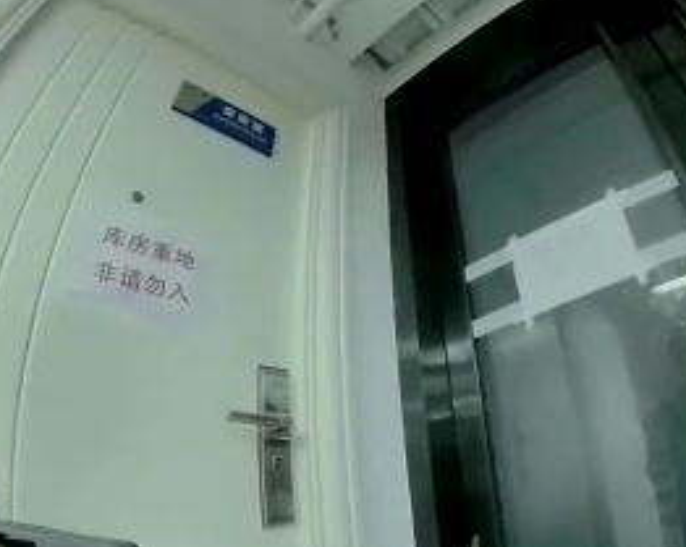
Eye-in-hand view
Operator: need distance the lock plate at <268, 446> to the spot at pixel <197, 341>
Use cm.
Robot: 24.3 cm
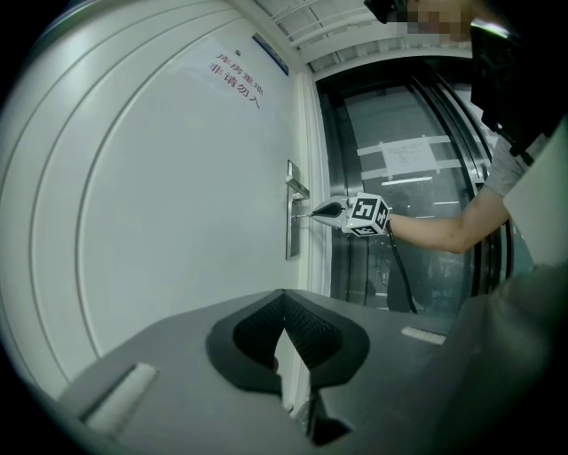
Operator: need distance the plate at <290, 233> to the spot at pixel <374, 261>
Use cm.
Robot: 56.6 cm
